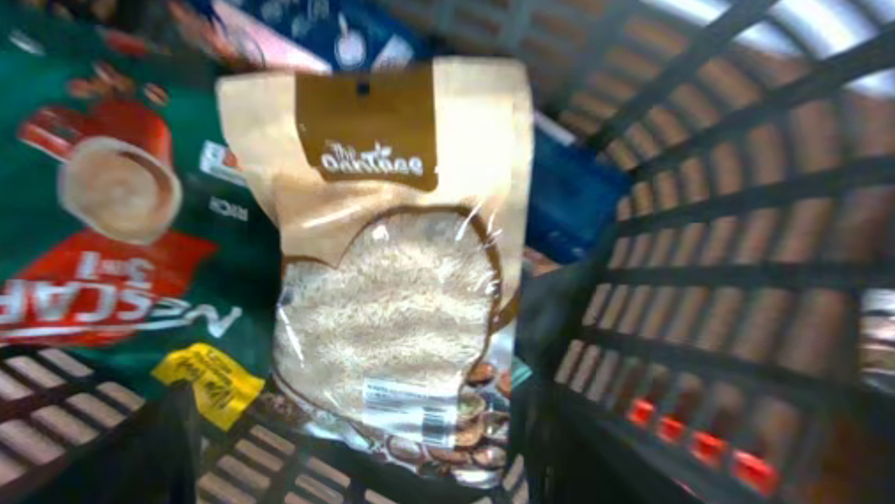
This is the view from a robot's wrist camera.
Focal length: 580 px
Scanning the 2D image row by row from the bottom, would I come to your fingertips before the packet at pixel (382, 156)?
yes
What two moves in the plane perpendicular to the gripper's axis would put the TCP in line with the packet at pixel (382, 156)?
right: 0.008 metres, then down: 0.029 metres
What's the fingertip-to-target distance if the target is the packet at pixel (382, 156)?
0.202 metres
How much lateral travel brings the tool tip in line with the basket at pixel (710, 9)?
right: 0.122 metres
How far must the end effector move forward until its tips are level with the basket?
0.141 metres
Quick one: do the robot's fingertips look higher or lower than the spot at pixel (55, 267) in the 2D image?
lower
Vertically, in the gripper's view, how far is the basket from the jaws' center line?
up: 0.049 metres
